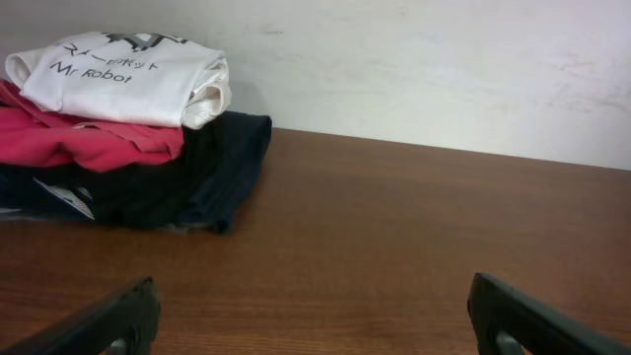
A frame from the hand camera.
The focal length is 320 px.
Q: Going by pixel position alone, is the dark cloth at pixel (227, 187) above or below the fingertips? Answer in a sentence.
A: The dark cloth at pixel (227, 187) appears above the fingertips in the photo.
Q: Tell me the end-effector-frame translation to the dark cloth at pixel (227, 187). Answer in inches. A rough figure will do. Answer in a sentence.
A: Measured from the fingertips in the tool frame, the dark cloth at pixel (227, 187) lies 4 inches to the left, 4 inches down and 10 inches forward.
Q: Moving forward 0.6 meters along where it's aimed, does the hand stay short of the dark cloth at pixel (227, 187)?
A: no
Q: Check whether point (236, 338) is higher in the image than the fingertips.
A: No.
